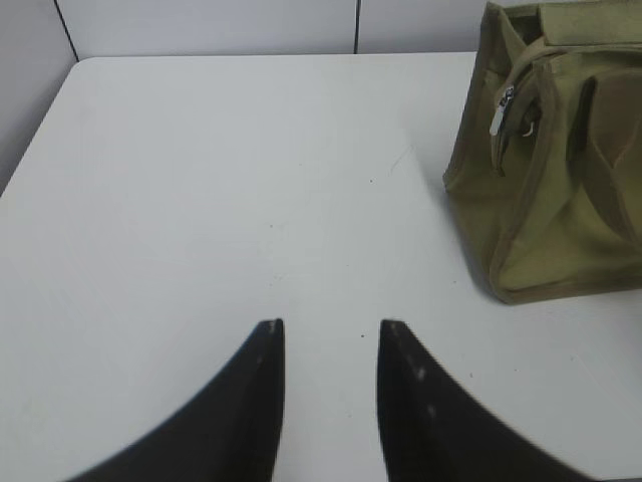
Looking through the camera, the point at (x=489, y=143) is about 44 cm away.
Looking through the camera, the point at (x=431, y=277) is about 46 cm away.
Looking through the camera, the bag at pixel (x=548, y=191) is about 38 cm away.
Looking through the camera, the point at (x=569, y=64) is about 32 cm away.
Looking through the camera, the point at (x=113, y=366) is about 39 cm away.
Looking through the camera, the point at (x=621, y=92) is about 32 cm away.
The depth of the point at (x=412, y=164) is 57 cm.
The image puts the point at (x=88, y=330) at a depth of 41 cm.
